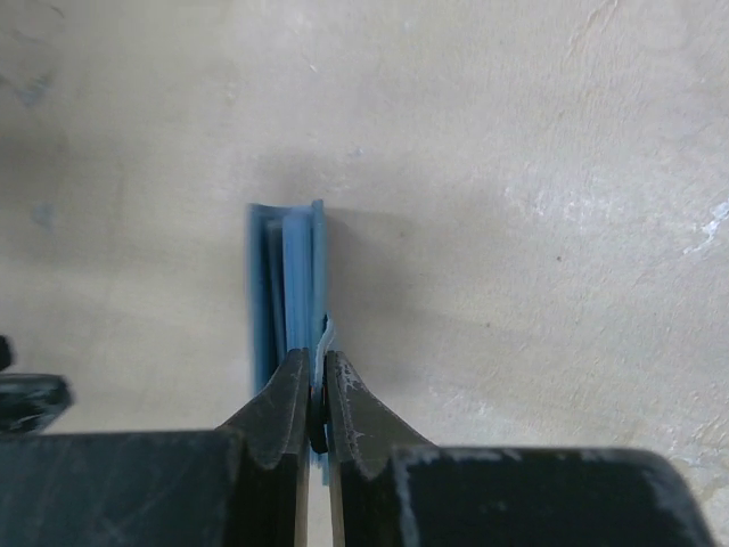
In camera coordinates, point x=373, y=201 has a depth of 0.23 m.
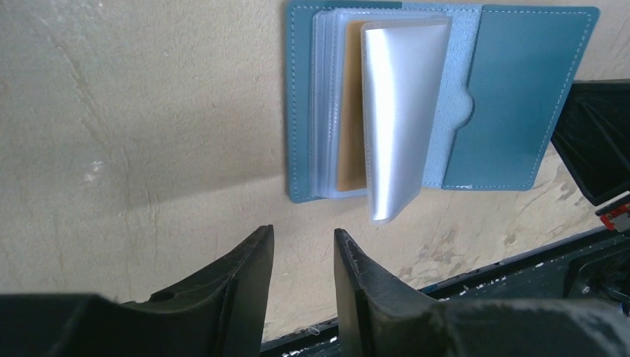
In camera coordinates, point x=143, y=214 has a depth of 0.17 m.
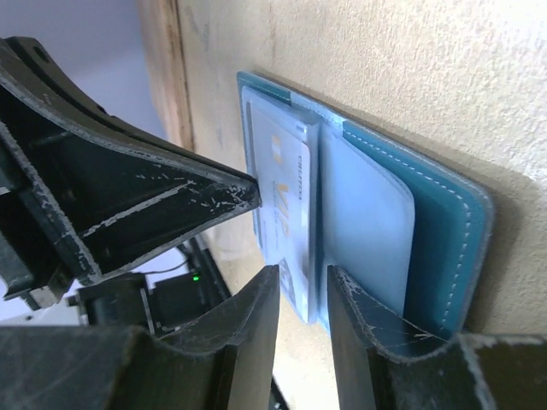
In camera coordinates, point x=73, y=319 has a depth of 0.41 m.
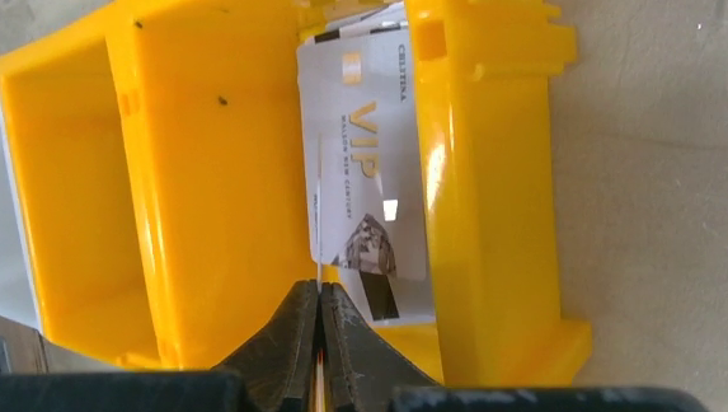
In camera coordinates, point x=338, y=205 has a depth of 0.21 m.
